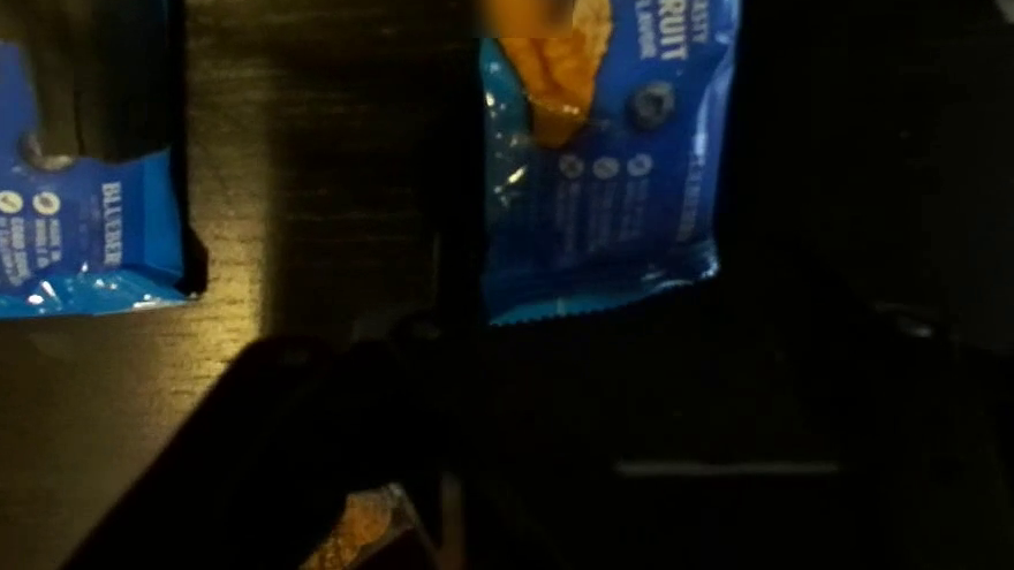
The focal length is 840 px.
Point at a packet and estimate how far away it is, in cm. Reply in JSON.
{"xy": [606, 55], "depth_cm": 13.9}
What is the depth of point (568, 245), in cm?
15.6
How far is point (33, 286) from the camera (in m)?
0.16
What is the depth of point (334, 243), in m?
0.18
